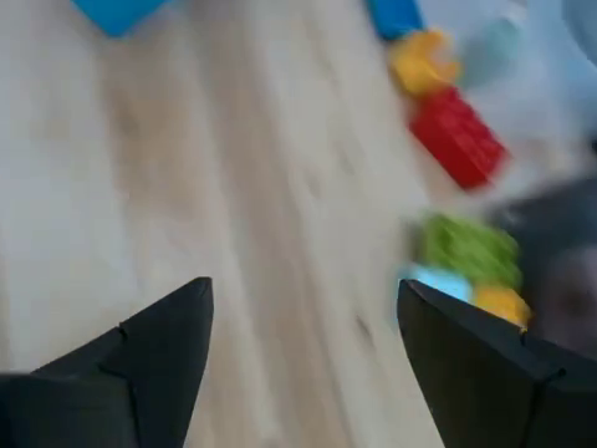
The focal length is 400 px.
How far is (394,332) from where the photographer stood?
8.36 inches

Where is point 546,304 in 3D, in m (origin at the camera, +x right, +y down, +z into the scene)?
(0.145, 0.047, 0.247)

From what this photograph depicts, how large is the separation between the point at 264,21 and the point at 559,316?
234 millimetres

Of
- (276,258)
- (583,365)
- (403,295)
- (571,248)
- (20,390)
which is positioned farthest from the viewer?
(571,248)

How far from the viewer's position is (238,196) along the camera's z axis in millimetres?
184

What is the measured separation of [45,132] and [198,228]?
6.9 cm

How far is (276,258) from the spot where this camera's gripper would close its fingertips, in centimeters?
7.8

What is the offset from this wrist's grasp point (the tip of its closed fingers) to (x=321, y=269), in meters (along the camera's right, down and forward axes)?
(0.008, 0.003, 0.089)

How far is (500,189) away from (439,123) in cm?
7.9

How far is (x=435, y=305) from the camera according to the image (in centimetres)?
9.0

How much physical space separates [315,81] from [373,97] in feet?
0.137

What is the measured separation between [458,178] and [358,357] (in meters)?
0.136

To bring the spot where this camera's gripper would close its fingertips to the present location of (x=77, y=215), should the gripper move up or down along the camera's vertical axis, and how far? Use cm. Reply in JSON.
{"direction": "up", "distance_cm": 2.2}

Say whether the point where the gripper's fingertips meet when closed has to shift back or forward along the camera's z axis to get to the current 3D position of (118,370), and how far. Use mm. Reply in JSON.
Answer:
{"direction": "back", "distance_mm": 52}

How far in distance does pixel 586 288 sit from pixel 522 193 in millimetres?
96

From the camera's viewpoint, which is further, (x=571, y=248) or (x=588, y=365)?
(x=571, y=248)

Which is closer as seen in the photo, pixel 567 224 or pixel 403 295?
pixel 403 295

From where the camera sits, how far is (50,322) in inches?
5.27

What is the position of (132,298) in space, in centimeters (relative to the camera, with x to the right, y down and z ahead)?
(-6.3, 2.8, 15.0)

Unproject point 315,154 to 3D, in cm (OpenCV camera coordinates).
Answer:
(0.8, -3.6, 21.3)

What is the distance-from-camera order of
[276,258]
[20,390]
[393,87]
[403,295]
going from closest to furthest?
[20,390], [403,295], [276,258], [393,87]

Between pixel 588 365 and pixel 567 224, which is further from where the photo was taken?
pixel 567 224

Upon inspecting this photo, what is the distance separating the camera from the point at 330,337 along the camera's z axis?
0.191 metres

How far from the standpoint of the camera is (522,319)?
25.4cm

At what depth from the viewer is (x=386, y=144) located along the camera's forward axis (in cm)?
24.3

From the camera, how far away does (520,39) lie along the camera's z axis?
9.38 inches

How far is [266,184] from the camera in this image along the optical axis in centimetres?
19.4
